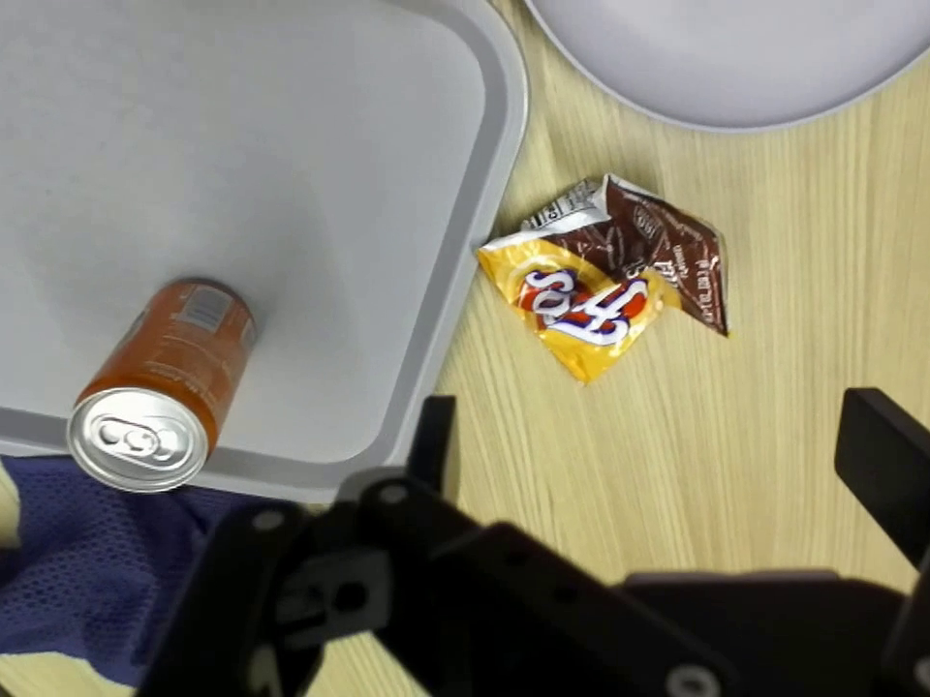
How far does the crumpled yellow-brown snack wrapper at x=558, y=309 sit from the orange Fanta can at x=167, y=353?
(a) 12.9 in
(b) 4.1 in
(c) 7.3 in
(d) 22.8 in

(c) 7.3 in

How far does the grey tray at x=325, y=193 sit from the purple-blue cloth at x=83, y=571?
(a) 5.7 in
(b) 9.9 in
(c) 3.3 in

(b) 9.9 in

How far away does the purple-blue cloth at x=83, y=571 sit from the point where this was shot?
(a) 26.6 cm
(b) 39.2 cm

(b) 39.2 cm

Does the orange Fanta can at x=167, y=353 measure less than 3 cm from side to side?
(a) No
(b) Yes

(a) No

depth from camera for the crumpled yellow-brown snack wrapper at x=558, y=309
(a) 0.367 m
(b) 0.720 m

(a) 0.367 m

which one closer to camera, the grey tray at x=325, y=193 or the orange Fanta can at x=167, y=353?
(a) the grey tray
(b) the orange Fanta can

(b) the orange Fanta can

